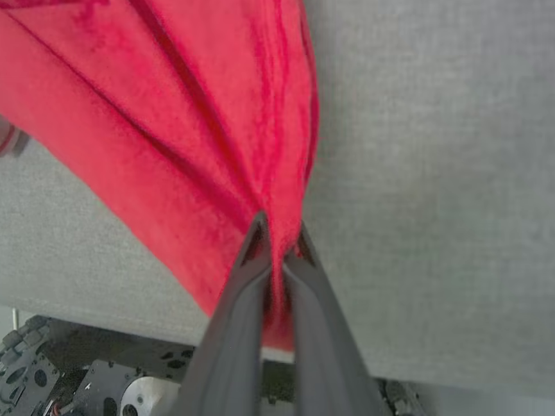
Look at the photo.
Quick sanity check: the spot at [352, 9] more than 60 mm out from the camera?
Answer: yes
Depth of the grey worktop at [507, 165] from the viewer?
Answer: roughly 125 mm
